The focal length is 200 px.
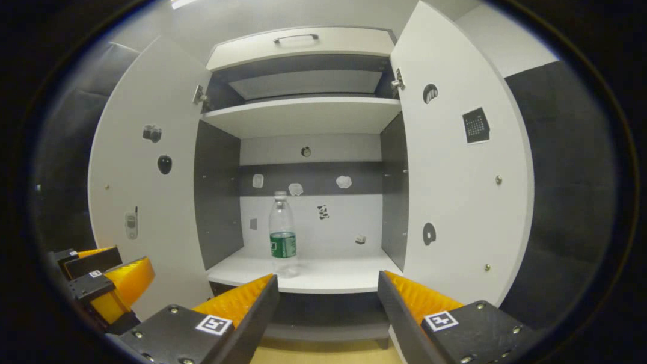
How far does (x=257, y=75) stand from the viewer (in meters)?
0.443

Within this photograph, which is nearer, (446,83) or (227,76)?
(446,83)

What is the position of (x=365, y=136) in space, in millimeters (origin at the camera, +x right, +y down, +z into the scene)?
(148, -184, 646)

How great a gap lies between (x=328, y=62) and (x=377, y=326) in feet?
2.723

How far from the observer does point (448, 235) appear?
0.692ft

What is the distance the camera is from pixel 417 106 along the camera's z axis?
29.8 centimetres

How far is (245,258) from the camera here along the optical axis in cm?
48.6

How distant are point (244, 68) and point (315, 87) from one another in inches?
11.12

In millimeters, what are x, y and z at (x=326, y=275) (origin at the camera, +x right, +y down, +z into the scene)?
(7, 247, 398)

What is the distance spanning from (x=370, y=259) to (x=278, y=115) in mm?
512

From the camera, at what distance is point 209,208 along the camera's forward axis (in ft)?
1.391

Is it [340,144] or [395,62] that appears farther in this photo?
[340,144]

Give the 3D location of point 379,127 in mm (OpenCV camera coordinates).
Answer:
(176, -198, 567)

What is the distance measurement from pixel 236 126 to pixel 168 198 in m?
0.312

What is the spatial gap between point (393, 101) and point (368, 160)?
284mm

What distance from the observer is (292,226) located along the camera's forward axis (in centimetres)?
43.4

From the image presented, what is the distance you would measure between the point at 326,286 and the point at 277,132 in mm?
523

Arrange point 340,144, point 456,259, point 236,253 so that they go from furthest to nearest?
point 340,144
point 236,253
point 456,259

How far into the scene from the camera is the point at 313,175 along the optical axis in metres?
0.632

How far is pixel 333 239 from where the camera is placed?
1.997 ft

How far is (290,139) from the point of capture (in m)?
0.644

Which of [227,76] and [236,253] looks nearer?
[227,76]

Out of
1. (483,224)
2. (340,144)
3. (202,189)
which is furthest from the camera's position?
(340,144)
